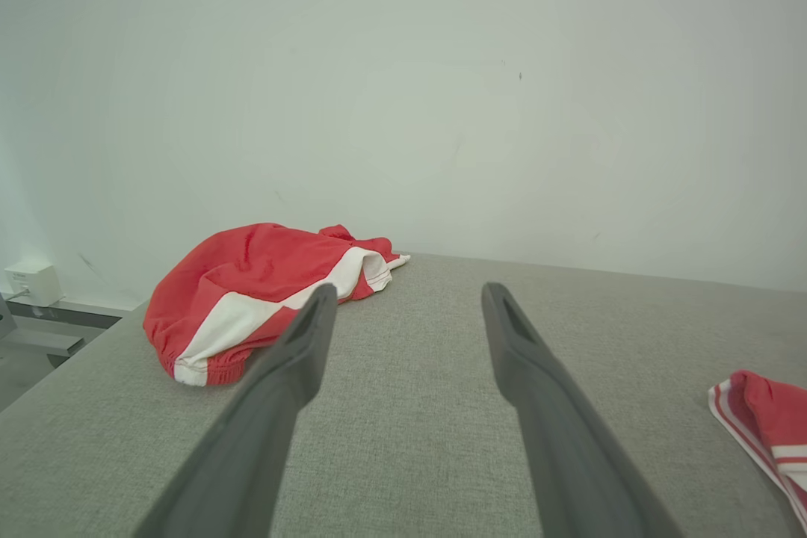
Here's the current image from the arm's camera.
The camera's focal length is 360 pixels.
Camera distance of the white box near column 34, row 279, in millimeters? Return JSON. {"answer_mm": 772}
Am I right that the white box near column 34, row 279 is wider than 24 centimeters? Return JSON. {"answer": false}
